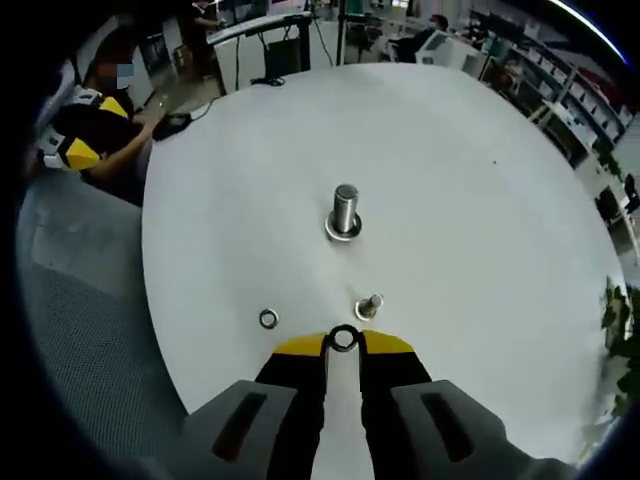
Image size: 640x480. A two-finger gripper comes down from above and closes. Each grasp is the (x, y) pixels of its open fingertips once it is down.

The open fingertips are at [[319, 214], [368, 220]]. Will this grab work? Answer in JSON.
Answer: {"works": true}

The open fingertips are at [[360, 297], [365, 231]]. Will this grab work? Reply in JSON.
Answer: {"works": false, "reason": "misses"}

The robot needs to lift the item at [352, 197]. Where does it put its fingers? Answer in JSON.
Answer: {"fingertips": [[321, 195], [369, 229]]}

